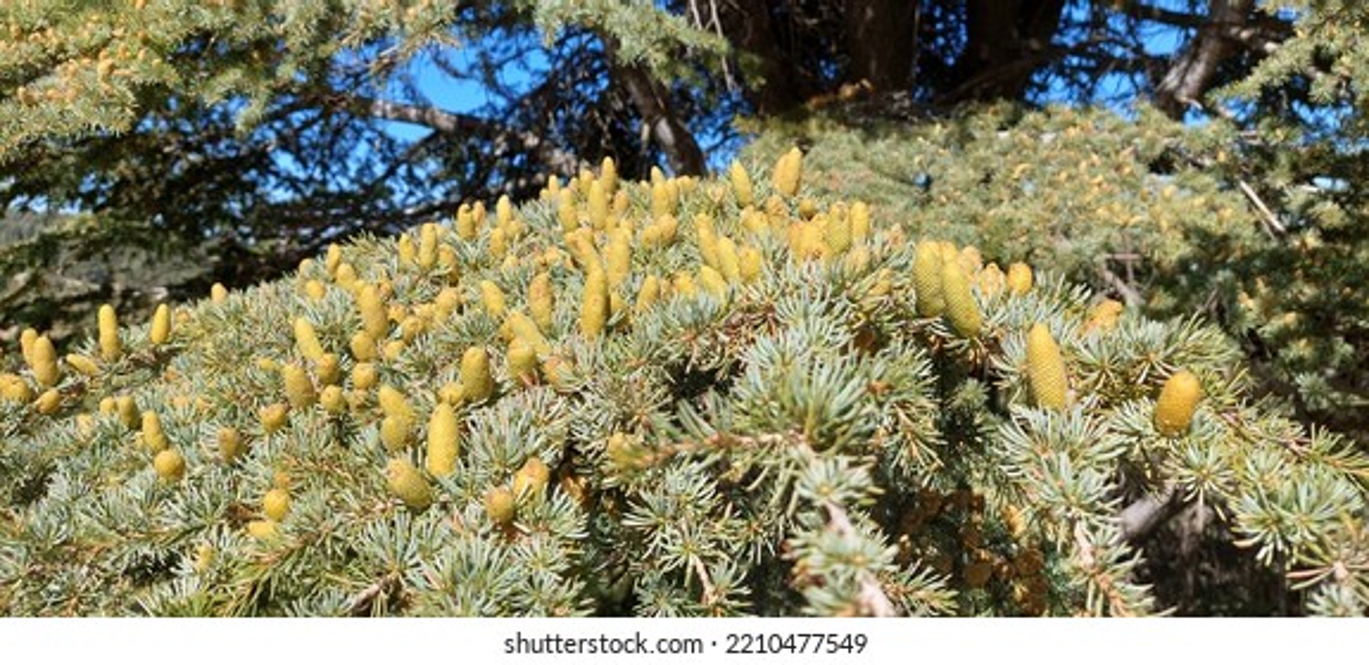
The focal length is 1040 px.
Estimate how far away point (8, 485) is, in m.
0.762
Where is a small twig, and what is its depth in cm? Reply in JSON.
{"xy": [866, 580], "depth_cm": 51.6}
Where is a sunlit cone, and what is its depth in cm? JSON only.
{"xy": [1046, 369], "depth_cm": 60.5}
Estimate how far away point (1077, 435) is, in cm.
59.4
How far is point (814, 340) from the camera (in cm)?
59.9
